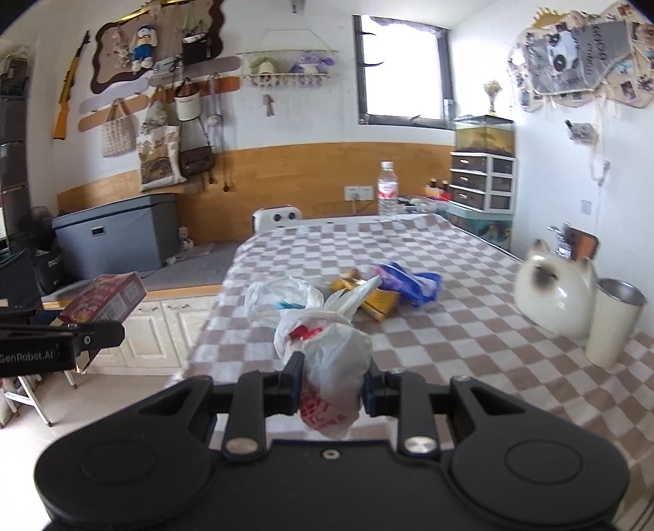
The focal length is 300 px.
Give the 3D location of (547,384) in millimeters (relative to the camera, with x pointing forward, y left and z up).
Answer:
(271, -245, -116)

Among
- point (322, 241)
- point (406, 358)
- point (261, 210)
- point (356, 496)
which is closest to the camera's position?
point (356, 496)

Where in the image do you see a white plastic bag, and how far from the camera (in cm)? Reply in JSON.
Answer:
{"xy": [327, 355], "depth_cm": 12.1}

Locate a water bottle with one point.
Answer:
(387,189)

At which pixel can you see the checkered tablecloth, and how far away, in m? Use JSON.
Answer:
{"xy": [449, 326], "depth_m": 0.411}

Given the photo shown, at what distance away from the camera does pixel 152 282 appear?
4.035ft

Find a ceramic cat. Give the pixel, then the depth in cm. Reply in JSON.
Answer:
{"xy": [551, 294], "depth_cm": 36.6}

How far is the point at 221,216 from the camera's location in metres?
1.666

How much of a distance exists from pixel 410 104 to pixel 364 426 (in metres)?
1.946

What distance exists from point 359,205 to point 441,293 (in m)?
1.333

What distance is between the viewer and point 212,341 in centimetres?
39.8

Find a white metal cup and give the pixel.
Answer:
[613, 322]

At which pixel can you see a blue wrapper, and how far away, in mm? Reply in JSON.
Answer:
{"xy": [413, 281], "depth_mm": 456}

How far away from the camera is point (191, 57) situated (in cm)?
122.2

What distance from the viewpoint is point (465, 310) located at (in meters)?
0.454

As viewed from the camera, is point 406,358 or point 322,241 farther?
point 322,241

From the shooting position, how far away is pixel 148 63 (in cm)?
119.5

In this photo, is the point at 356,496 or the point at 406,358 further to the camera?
the point at 406,358

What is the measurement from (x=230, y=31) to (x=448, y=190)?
1614 mm

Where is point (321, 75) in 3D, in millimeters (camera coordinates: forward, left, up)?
(1397, 72, 1149)

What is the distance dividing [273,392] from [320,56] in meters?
1.855

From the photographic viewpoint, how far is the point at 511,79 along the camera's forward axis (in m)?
1.067

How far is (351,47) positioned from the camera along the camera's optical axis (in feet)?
4.616
